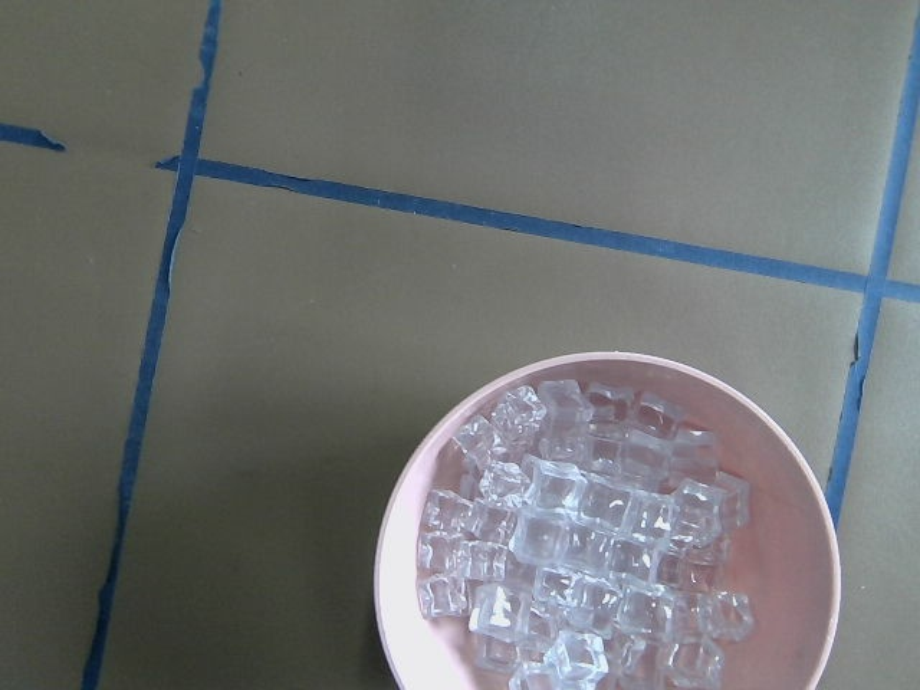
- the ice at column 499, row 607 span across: 1.1 inches
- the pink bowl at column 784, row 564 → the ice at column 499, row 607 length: 5.5 inches
